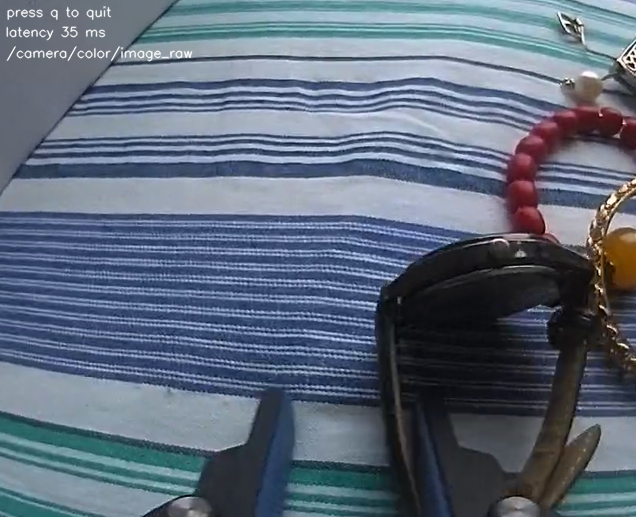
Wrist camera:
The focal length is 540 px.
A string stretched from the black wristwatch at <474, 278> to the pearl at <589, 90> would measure 11.2 centimeters.
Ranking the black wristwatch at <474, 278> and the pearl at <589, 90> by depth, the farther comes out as the pearl.
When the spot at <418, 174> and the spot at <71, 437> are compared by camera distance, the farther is the spot at <418, 174>.
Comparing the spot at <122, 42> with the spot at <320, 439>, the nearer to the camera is the spot at <320, 439>.
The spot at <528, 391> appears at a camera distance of 12.3 centimeters.
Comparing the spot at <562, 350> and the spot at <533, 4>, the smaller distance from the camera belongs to the spot at <562, 350>.
